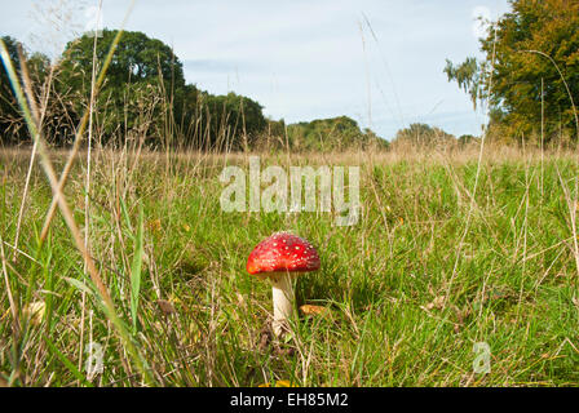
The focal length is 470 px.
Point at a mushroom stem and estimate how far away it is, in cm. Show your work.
Location: (282, 302)
Opposite edges: (278, 336), (283, 274)
Size in pixels = sqrt((283 - 278)^2 + (336 - 274)^2) = 62 px
True size: about 7.7 cm
Depth = focal length * true size / size in pixels = 470 * 7.7 / 62 = 58.4 cm
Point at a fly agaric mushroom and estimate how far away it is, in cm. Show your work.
Location: (282, 270)
Opposite edges: (277, 336), (286, 232)
Size in pixels = sqrt((286 - 277)^2 + (336 - 232)^2) = 104 px
True size: about 12.4 cm
Depth = focal length * true size / size in pixels = 470 * 12.4 / 104 = 56.0 cm
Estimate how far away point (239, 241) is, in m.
0.757
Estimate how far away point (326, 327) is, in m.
0.561
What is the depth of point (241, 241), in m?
0.774
